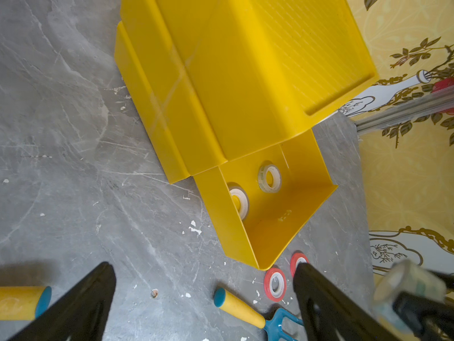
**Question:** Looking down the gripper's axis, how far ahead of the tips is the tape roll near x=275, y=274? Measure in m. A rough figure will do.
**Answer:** About 0.18 m.

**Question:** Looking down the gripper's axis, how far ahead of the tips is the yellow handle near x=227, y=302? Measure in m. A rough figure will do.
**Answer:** About 0.11 m.

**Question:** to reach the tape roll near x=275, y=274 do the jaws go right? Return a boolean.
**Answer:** True

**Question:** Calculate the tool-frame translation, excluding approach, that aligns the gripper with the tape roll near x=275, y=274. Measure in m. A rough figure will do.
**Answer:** Move 0.14 m right and 0.25 m down.

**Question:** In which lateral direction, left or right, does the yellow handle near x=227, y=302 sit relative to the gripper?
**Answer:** Easy: right.

